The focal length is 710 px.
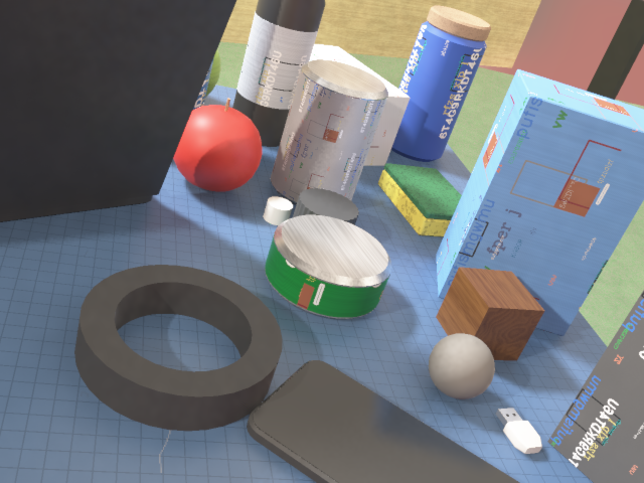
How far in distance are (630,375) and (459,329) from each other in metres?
0.124

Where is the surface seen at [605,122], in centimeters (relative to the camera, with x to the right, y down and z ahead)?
(18.2, -7.7, 46.3)

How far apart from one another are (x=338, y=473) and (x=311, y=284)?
13.9 centimetres

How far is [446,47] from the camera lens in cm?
70.4

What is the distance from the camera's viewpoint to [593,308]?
2665 mm

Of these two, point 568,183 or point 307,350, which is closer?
point 307,350

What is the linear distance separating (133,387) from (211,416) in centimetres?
4.2

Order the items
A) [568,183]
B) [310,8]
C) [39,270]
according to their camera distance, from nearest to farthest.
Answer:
[39,270] → [568,183] → [310,8]

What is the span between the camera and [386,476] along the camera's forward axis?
14.17 inches

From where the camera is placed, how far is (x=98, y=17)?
384mm

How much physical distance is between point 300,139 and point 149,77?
0.533ft

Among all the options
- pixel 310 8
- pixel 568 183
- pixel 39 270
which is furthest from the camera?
pixel 310 8

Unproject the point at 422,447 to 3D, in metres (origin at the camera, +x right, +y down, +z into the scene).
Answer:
(0.054, 0.111, 0.385)

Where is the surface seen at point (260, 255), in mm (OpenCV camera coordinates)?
(-45, 10, 518)

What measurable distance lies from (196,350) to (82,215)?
151mm

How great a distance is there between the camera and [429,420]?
418mm

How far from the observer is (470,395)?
0.427m

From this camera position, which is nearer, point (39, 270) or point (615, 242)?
point (39, 270)

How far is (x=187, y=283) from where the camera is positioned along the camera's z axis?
0.422 meters

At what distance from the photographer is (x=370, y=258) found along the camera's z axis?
0.489m

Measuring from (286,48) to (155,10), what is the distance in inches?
9.70

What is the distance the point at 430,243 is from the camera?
2.011 feet
